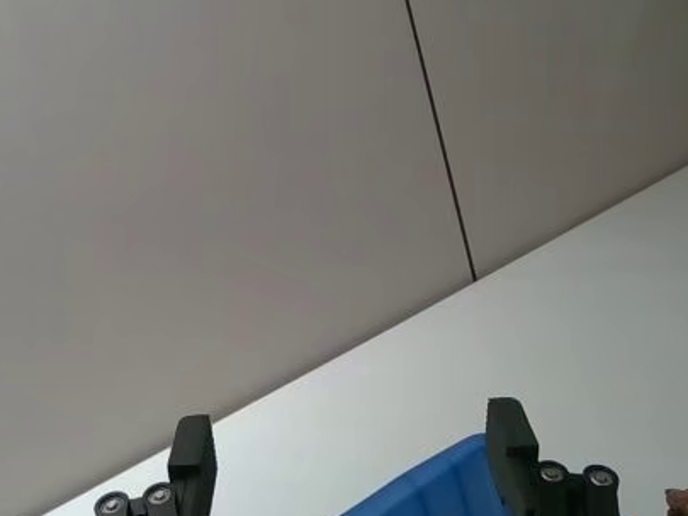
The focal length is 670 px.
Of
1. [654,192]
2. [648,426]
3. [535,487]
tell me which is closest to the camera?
[535,487]

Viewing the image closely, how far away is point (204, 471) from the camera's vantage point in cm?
16.2

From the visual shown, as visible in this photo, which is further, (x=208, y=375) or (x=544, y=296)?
(x=544, y=296)

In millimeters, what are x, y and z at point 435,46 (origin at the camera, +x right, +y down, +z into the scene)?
(80, -186, 579)

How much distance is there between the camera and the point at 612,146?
701 millimetres

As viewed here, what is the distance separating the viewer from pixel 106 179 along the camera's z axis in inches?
18.45

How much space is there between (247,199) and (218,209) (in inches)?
0.98

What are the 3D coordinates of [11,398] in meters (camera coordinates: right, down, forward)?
(-0.233, 0.098, 0.464)

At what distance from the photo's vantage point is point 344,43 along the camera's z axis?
53.8 centimetres

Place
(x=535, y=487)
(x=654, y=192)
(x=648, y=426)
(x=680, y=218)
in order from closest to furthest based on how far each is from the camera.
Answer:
(x=535, y=487), (x=648, y=426), (x=680, y=218), (x=654, y=192)

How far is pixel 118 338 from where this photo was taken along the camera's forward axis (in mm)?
495

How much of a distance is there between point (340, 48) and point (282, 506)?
1.137 ft

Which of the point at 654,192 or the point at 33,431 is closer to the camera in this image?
the point at 33,431

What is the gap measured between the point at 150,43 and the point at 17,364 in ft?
0.80

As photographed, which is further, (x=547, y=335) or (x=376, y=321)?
(x=376, y=321)

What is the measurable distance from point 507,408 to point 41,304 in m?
0.39

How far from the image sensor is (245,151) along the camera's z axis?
51.7cm

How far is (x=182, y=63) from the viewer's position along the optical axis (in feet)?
1.57

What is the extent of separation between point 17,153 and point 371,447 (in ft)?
1.03

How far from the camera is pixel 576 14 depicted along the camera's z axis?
25.24 inches

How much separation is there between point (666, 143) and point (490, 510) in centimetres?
53.7

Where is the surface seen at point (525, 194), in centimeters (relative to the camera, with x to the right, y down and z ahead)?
(17.8, -6.3, 66.2)

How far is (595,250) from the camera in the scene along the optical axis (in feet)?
2.11
